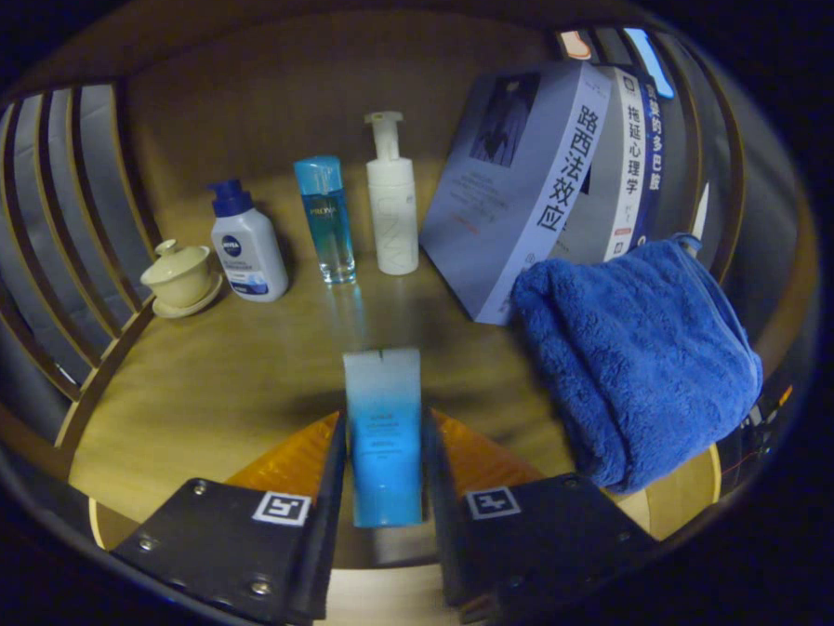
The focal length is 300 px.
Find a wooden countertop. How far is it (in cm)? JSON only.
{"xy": [218, 393], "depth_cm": 19.6}
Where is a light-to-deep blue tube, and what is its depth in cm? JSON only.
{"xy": [383, 421], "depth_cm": 12.2}
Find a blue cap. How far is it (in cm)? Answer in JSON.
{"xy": [231, 201], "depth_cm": 23.0}
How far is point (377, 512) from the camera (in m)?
0.102
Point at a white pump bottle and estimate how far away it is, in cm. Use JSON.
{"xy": [391, 198], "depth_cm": 26.2}
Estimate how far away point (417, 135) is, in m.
0.277
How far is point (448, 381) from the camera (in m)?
0.194
